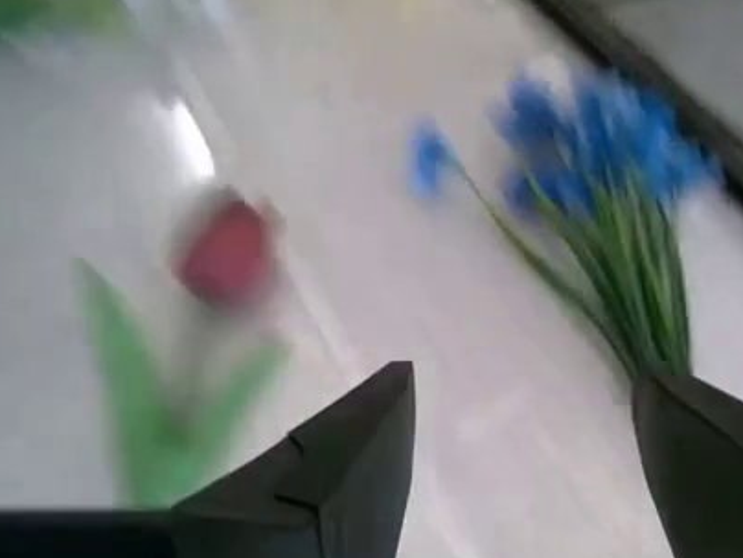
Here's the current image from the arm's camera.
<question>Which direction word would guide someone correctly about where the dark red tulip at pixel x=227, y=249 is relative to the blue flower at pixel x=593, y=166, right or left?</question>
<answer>Left.</answer>
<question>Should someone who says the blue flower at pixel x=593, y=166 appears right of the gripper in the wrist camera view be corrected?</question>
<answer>No.</answer>
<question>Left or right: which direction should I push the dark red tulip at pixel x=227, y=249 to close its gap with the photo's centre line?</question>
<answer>Right.</answer>
